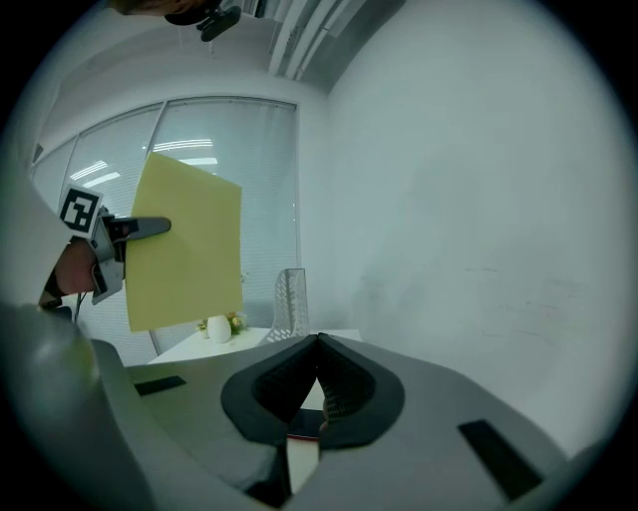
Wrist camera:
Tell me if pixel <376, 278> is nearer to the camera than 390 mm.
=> nope
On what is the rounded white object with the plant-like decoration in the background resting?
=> On a white surface
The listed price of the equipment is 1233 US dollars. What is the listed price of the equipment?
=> The listed price of the equipment is 1233 US dollars.
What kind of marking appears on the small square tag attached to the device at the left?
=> The tag bears a black-and-white square marker pattern resembling a fiducial code.
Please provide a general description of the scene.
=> The photograph shows a pale room through a wide-angle lens, with a plain wall on the right and large windows covered by blinds at the back. At the left, a gripper-like device holds a yellow sheet, while the dark jaws of another gripper occupy the lower centre. A white surface with a few objects on it is visible in the background.
